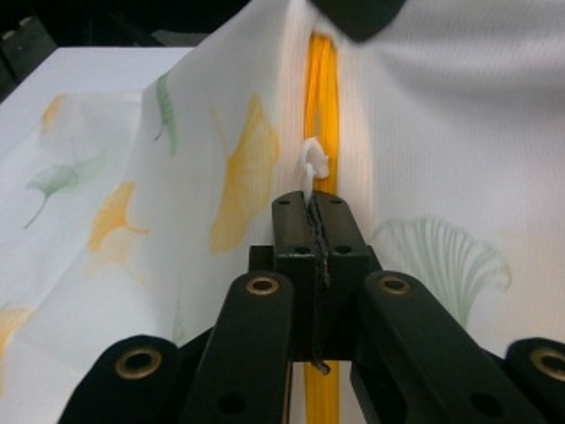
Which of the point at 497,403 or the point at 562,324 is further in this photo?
the point at 562,324

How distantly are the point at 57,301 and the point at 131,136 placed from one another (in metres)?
0.151

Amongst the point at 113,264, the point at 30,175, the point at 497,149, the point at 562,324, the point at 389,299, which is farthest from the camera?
the point at 30,175

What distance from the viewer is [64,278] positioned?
0.845ft

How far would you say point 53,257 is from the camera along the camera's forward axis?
27.0 centimetres

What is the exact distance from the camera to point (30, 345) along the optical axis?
233mm

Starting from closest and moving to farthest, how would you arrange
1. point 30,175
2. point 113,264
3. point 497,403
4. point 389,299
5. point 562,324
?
point 497,403, point 389,299, point 562,324, point 113,264, point 30,175

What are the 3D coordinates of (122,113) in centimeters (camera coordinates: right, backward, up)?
(-15.0, -35.3, 9.2)

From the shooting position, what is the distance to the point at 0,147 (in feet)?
1.179

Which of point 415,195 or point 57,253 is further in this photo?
point 57,253

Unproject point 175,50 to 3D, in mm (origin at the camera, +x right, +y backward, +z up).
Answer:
(-113, -401, 171)

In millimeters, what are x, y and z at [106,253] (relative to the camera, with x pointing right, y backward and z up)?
(-123, -263, -29)

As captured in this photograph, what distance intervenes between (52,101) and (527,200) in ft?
1.401

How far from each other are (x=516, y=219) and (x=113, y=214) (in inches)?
10.31

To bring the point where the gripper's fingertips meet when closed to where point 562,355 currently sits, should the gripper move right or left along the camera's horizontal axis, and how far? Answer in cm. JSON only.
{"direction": "right", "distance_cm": 3.7}

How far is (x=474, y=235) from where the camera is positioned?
202 mm

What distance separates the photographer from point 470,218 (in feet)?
0.673

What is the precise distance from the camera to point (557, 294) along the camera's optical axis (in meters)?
0.192

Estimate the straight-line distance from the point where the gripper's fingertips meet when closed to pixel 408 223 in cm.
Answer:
11.1

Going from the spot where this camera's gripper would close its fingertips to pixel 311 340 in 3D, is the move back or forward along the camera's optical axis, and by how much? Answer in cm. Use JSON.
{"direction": "back", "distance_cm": 3.1}

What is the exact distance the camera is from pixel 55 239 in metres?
0.279

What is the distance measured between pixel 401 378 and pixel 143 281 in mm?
217

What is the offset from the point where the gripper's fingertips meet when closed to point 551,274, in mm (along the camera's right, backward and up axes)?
(129, -81, -24)

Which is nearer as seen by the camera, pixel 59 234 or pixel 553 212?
pixel 553 212

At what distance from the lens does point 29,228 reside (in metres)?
0.290

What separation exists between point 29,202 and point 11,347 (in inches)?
4.91

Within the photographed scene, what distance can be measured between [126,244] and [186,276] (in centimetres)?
5.8
